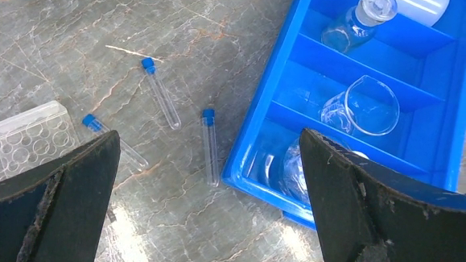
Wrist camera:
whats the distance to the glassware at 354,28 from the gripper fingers Approx. 27.2 cm
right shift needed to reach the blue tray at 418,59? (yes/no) Yes
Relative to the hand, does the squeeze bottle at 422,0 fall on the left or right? Right
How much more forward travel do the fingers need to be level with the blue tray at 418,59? Approx. 21.9 cm
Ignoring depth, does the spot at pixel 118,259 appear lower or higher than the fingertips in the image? Lower
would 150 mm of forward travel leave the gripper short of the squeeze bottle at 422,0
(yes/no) Yes
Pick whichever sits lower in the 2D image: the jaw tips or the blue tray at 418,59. The jaw tips
